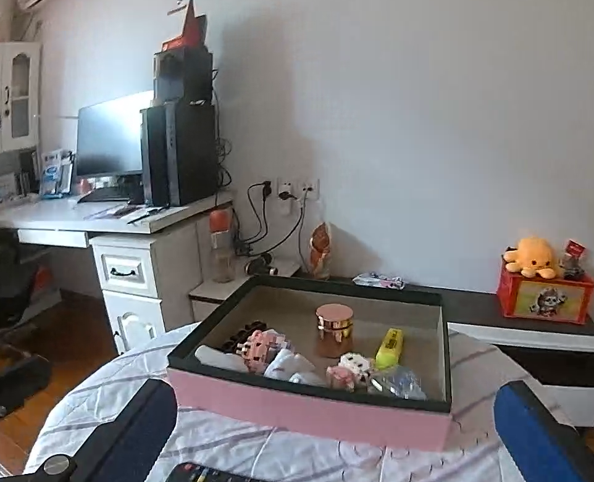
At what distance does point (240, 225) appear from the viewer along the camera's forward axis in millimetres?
1577

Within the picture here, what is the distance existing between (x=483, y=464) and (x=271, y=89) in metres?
1.42

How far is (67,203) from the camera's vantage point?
1593 millimetres

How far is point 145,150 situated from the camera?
1.25 meters

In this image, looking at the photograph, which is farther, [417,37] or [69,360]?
[69,360]

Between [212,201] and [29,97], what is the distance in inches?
63.21

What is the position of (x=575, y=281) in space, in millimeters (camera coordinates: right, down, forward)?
(935, 116, 1029)

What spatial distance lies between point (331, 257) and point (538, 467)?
4.698 ft

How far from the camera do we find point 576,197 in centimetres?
111.6

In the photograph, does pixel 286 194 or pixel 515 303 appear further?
pixel 286 194

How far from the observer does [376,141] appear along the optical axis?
52.28 inches

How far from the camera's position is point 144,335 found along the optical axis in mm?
1236

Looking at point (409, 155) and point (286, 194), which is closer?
point (409, 155)

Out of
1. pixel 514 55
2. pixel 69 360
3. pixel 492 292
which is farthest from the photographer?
pixel 69 360

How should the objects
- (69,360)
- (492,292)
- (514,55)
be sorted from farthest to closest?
(69,360) > (492,292) > (514,55)

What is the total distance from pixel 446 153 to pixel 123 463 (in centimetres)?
136.1

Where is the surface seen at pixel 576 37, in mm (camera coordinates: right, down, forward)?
(988, -789, 967)

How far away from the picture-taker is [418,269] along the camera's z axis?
139.3 centimetres

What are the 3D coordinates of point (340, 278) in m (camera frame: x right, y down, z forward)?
(0.170, 0.147, 1.482)

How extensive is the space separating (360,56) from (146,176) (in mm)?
878

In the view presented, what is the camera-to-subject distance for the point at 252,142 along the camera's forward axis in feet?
4.88

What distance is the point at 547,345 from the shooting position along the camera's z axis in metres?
0.94

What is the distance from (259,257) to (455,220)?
2.499 ft
